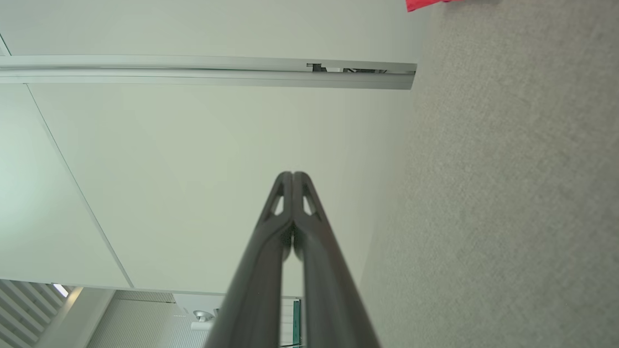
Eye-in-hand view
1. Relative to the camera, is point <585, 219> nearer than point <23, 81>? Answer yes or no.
Yes.
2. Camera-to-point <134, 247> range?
Along the camera's viewing axis, point <134, 247> is 1046 mm out.
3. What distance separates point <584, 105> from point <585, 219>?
The real-world distance between point <584, 105> and point <585, 219> is approximately 58 mm.
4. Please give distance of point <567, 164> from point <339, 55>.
Point <567, 164> and point <339, 55> sit about 563 mm from each other.
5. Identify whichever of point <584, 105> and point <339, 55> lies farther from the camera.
As for point <584, 105> and point <339, 55>, the farther away is point <339, 55>.
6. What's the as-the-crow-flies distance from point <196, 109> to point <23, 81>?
Between point <196, 109> and point <23, 81>, the distance is 471 mm.
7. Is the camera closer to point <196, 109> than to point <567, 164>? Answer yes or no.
No.
